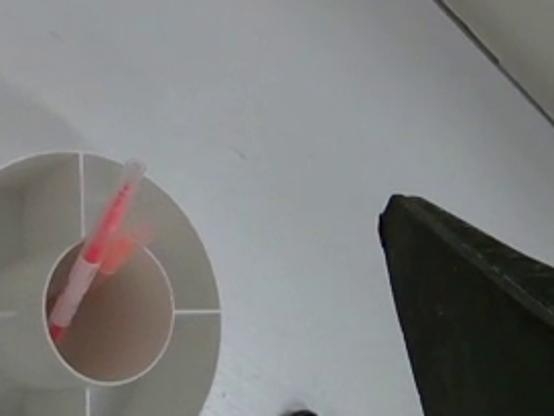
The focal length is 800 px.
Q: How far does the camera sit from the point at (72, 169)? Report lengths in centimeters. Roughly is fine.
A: 37 centimeters
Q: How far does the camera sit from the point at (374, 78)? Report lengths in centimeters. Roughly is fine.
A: 66 centimeters
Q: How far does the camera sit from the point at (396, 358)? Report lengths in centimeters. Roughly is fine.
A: 60 centimeters
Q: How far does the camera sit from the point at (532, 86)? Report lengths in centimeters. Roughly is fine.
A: 81 centimeters
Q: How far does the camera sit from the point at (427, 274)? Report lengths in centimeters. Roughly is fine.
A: 13 centimeters
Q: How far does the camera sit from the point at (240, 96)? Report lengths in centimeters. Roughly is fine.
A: 56 centimeters
